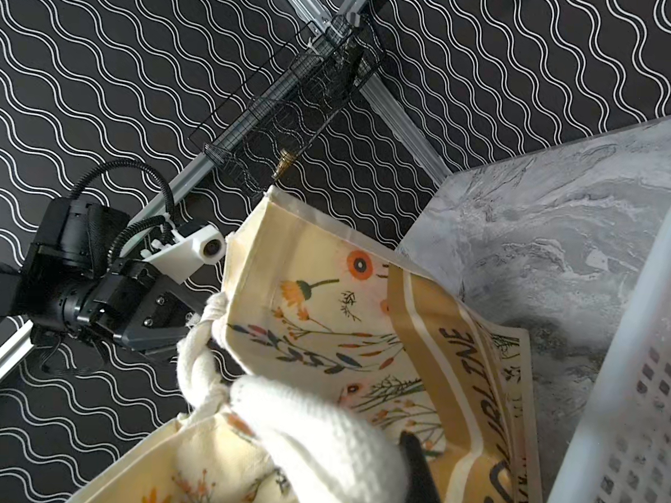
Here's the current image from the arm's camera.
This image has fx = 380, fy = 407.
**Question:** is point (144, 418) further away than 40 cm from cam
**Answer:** yes

